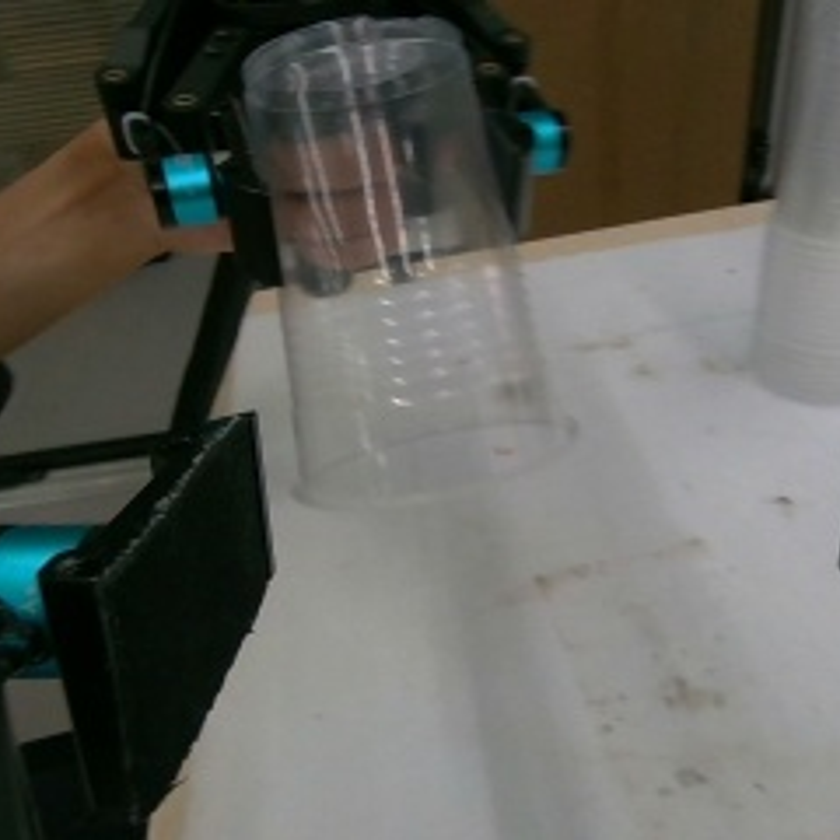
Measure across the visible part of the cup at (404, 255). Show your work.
Real size ≈ 4.4 cm
Edge pixels: (285, 272), (514, 240)
Size in the image = √((514 − 285)² + (272 − 240)²) = 231 px
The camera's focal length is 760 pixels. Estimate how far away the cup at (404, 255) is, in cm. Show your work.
Depth = focal length × real size / size in the image = 760 × 4.4 / 231 = 14.5 cm
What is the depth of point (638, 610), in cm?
30.0
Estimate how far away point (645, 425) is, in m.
0.399
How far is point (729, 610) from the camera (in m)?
0.295
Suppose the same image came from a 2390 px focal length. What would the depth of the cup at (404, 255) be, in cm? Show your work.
Depth = focal length × real size / size in the image = 2390 × 4.4 / 231 = 45.5 cm
